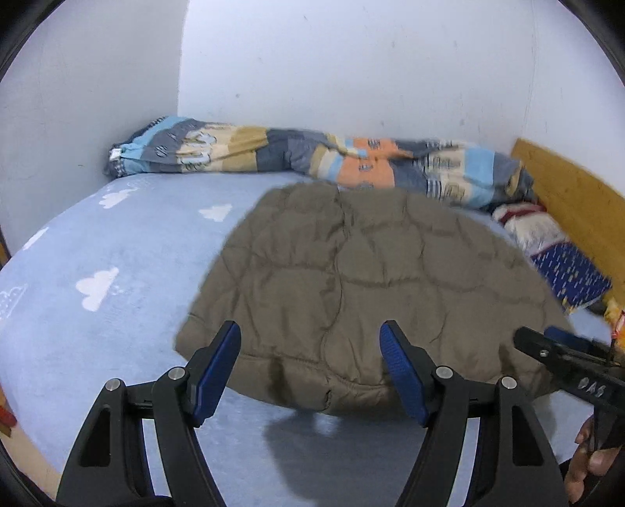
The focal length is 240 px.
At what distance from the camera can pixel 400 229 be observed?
0.917ft

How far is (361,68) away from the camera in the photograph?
0.844 metres

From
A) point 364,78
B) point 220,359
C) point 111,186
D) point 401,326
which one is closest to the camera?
point 220,359

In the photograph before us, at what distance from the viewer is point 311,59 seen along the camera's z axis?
0.836m

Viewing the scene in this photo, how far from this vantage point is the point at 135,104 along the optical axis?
652 mm

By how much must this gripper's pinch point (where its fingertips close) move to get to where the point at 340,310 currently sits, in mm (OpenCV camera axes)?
(25, 7, 65)

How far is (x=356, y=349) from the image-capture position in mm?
171

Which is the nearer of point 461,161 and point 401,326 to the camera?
point 401,326

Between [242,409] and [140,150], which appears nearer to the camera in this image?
[242,409]

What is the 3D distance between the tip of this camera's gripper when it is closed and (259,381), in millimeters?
72

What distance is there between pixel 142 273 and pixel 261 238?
21.2 cm

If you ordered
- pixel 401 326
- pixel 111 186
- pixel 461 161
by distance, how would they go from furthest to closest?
pixel 461 161
pixel 111 186
pixel 401 326

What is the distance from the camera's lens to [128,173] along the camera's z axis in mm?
653

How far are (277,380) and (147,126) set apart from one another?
113.8 cm

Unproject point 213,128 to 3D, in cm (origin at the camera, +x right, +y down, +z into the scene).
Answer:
(-38.3, -52.1, 79.4)

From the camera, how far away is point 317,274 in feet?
0.732

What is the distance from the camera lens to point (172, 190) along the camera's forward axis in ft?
1.862

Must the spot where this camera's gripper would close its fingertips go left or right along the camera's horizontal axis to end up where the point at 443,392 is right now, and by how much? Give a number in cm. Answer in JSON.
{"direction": "right", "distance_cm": 4.2}

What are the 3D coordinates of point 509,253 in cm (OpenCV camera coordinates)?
(34.5, -1.2, 31.3)

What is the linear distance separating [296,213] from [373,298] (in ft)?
0.482

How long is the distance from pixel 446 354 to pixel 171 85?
1.453 metres

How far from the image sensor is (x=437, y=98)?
0.869 m

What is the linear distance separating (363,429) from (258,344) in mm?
133

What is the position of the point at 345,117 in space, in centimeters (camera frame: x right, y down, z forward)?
(17.1, -68.7, 100.6)

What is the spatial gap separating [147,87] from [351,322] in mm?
1229

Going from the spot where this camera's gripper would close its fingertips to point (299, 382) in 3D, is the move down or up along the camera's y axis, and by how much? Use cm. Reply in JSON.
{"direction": "down", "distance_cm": 5.3}

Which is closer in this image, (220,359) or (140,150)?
(220,359)
